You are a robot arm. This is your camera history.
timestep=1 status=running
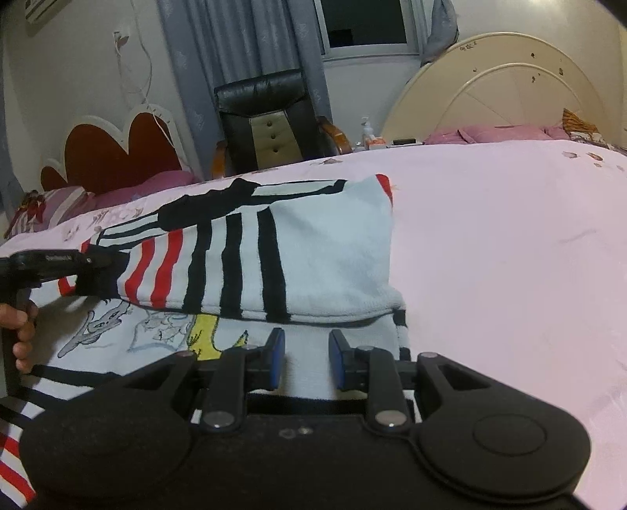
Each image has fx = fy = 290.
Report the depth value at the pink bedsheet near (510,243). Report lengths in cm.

23.3

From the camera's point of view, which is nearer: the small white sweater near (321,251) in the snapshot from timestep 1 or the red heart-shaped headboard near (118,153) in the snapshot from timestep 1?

small white sweater

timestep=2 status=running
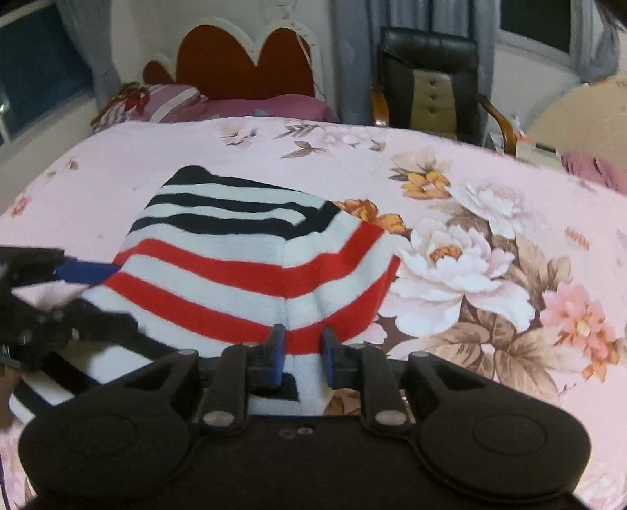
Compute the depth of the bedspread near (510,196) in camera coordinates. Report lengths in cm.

27.1

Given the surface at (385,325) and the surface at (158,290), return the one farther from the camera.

surface at (385,325)

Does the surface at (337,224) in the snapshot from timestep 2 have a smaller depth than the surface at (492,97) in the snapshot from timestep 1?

Yes

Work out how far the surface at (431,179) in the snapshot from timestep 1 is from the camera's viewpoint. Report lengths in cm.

33.8

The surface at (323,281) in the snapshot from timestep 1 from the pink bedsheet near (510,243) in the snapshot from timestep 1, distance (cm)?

18.4

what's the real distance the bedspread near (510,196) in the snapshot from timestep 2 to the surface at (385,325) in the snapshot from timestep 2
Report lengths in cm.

22.7

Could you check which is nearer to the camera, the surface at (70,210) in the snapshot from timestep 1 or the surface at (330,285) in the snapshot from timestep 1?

surface at (330,285) in the snapshot from timestep 1

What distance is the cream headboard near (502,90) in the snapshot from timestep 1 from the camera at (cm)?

119.5

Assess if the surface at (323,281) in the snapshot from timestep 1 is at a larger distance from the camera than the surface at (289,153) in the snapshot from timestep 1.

No

